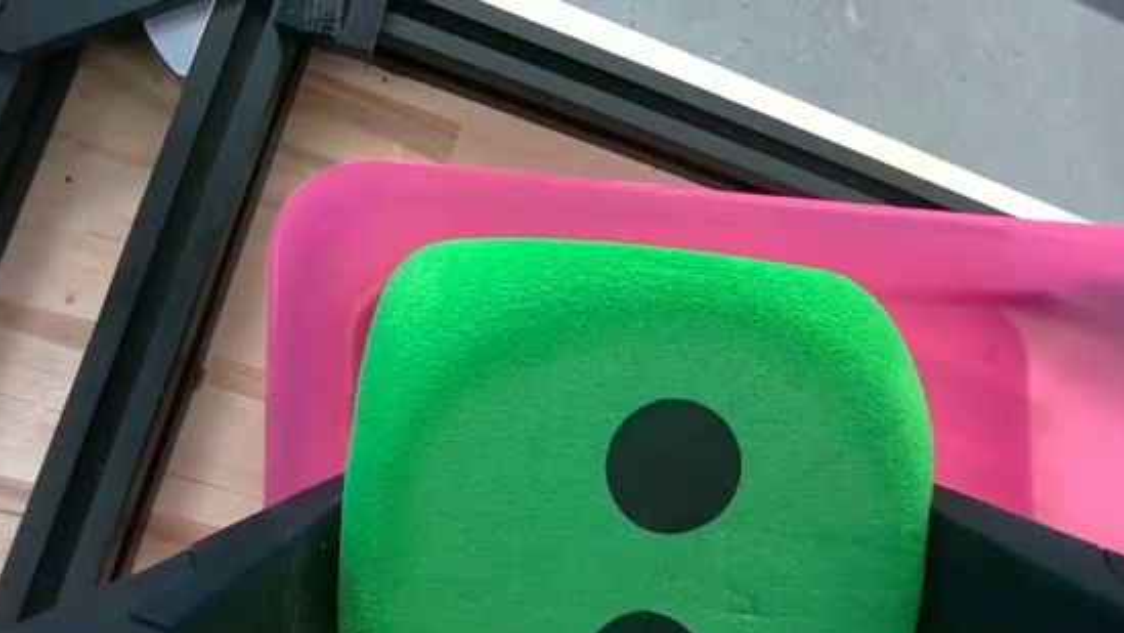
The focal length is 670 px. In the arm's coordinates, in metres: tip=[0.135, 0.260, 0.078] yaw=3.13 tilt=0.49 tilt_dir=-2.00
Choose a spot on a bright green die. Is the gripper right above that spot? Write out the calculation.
Bright green die: pixel (637, 541)
Where the gripper would land: (623, 490)
Offset right in the picture ≈ -0.006 m (measured parallel to the ground, though from here the point appears right of the landing spot)
Offset up in the picture ≈ -0.004 m
Picture right, in the arm's axes = (cos(yaw), sin(yaw)) = (cos(3.13), sin(3.13)) = (-1.000, 0.012)
Picture up, in the arm's axes = (-sin(yaw), cos(yaw)) = (-0.012, -1.000)
Move = offset right · picture right + offset up · picture up = -0.006 · (-1.000, 0.012) + (-0.004) · (-0.012, -1.000) = (0.006, 0.004) m
Target = tip + move = (0.135, 0.260) + (0.006, 0.004) = (0.141, 0.264) m
Distance to move = √(0.006² + 0.004²) = 0.007 m
Lined up (within 0.02 m)? 0.007 < 0.02, so yes
